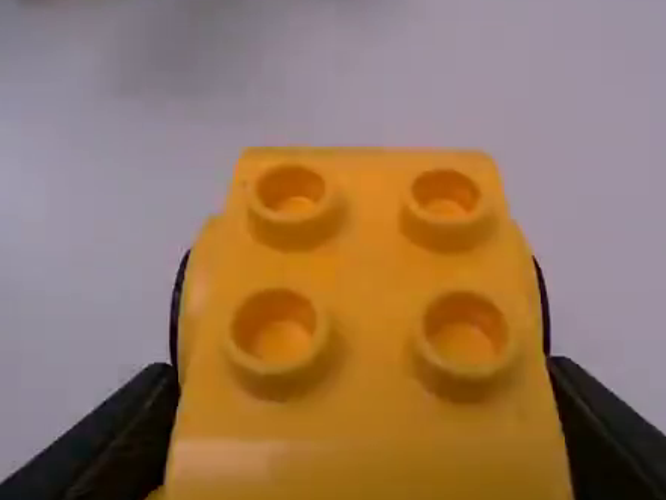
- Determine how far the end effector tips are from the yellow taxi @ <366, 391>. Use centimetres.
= 3.1
